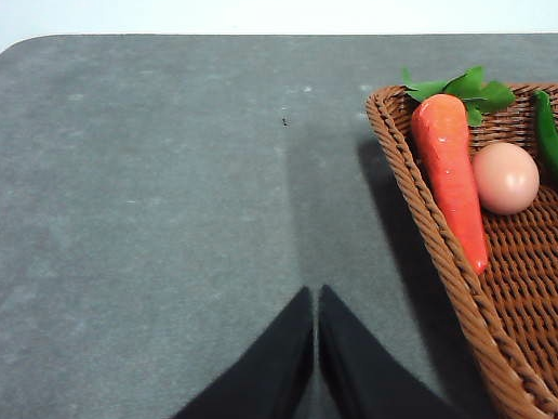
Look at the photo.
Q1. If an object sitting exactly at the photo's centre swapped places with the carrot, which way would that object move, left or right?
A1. right

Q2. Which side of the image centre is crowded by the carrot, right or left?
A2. right

